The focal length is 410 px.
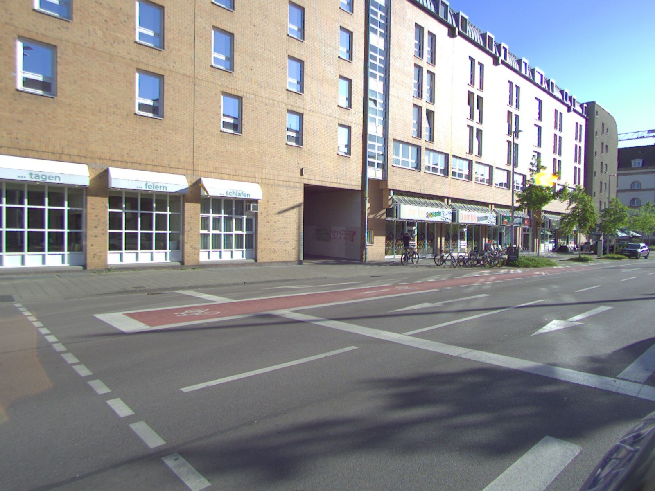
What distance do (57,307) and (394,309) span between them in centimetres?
743

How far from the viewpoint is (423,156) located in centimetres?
2986

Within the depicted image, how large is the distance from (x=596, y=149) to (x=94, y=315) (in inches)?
2585

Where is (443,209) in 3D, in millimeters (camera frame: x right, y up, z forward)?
(8661, 2604, 31077)

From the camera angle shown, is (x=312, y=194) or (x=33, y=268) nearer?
(x=33, y=268)

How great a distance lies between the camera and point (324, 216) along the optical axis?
92.3 feet

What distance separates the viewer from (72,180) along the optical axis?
14.0m

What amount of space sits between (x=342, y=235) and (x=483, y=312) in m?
18.4

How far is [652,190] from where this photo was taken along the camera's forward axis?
268 ft

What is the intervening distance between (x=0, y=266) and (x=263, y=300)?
9.83 metres

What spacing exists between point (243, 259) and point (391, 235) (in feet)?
42.1

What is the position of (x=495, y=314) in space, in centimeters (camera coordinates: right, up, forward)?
(343, -137, 858)

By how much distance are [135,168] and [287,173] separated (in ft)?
25.7

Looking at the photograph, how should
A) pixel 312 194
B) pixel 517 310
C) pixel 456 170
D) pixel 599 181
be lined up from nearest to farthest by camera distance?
pixel 517 310, pixel 312 194, pixel 456 170, pixel 599 181

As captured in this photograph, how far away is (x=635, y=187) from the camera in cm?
8320

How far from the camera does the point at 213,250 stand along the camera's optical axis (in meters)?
18.7

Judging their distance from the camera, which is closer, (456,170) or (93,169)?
(93,169)

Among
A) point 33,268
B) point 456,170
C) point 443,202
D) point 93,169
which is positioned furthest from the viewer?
point 456,170

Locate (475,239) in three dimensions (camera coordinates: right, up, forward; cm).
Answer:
(1328, 50, 3755)

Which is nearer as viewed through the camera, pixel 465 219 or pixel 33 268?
pixel 33 268

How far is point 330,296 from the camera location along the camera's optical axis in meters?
10.9

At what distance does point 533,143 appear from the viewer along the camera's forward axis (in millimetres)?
43726

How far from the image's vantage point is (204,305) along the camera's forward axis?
30.1 ft
